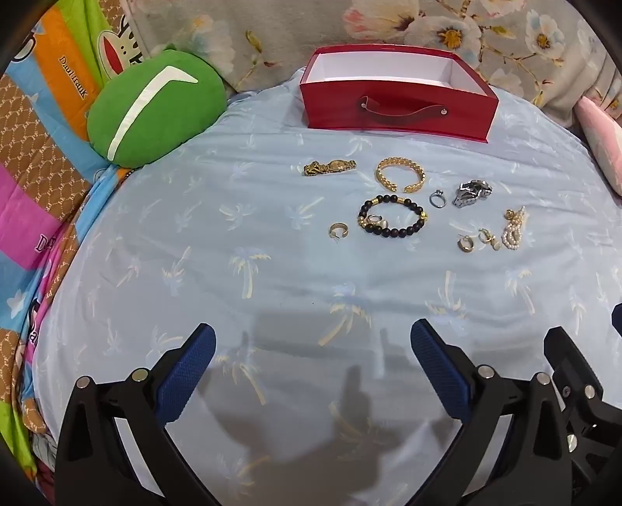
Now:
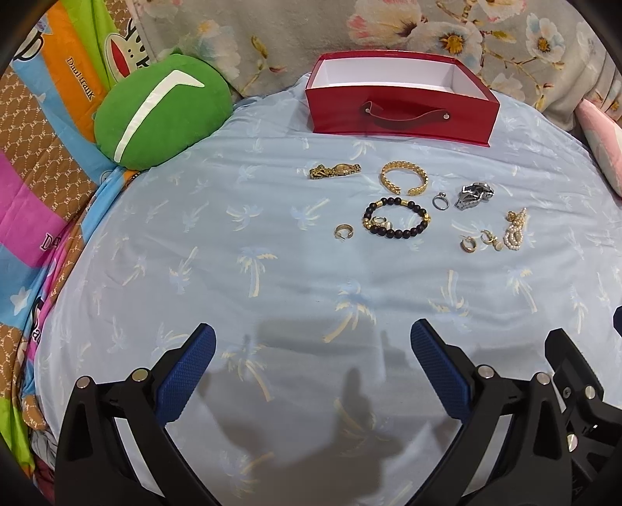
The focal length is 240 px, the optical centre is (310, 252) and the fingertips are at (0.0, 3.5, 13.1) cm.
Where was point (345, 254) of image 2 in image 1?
[339, 254]
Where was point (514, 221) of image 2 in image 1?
[512, 220]
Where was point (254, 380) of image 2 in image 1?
[248, 383]
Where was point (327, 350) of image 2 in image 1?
[323, 353]
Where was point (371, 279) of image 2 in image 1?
[367, 280]
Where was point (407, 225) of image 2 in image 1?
[404, 224]
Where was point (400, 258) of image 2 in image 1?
[396, 258]
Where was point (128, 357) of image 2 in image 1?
[122, 360]
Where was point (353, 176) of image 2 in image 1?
[348, 173]
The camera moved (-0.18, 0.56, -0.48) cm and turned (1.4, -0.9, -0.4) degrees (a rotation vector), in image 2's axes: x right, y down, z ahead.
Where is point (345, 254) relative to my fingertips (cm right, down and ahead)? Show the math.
Match in image 1: (339, 254)
Lens distortion: small
With the camera's turn undone = (339, 254) rotated by (-1.4, 0.9, 0.4) degrees = (343, 260)
Parallax in y = 260 − 254 = 6 px, too small to triangulate
Estimated depth ≈ 21.8 cm
Right of the camera = (x − centre x) × depth / focal length = (345 − 310) × 21.8 / 240 = 3.2 cm
Down from the camera = (y − centre y) × depth / focal length = (254 − 252) × 21.8 / 240 = 0.2 cm
Offset = (right, down, depth) − fingertips = (3.2, 0.2, 21.8) − (0.0, 3.5, 13.1) = (3.2, -3.3, 8.7) cm
Between the fingers? no
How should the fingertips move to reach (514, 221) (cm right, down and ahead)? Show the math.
Match in image 1: (512, 220)
Lens distortion: too large to triangulate
Estimated depth ≈ 20.4 cm
Right of the camera ≈ 23.9 cm
Down from the camera ≈ -3.7 cm
Offset = (right, down, depth) − fingertips = (23.9, -3.7, 20.4) − (0.0, 3.5, 13.1) = (23.9, -7.2, 7.3) cm
Between the fingers? no
